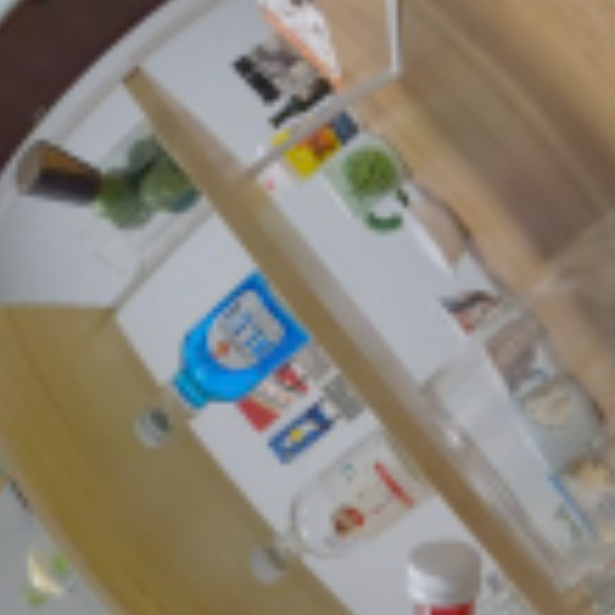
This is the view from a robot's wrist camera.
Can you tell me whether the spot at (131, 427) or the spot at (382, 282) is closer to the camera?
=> spot at (131, 427)
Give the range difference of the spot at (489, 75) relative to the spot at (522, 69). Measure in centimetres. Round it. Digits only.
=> 4
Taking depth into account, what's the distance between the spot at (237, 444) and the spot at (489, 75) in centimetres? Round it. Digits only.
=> 205
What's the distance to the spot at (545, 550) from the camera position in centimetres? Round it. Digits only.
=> 7
